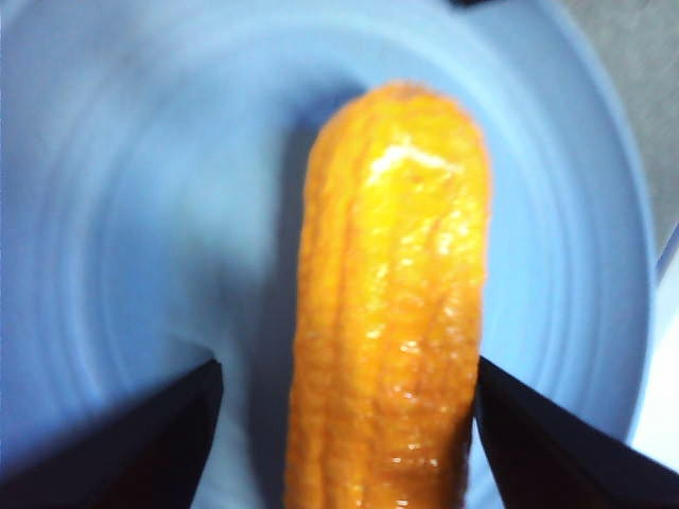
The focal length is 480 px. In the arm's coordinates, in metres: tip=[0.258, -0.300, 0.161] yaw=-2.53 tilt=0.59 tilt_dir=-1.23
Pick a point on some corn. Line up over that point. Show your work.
Corn: pixel (387, 319)
Spot straight below the gripper: (351, 370)
Gap right in the image ≈ 0.003 m
Gap up in the image ≈ 0.011 m
Image right, in the arm's axes = (cos(yaw), sin(yaw)) = (cos(-2.53), sin(-2.53)) = (-0.819, -0.574)
Image up, in the arm's axes = (-sin(yaw), cos(yaw)) = (0.574, -0.819)
Move = gap right * image right + gap up * image up = 0.003 * (-0.819, -0.574) + 0.011 * (0.574, -0.819) = (0.004, -0.011) m
Goal = tip + move = (0.258, -0.300) + (0.004, -0.011) = (0.262, -0.311) m
Length of the move = sqrt(0.004^2 + (-0.011)^2) = 0.012 m
Already lined up (within 0.02 m)? 0.012 < 0.02, so yes
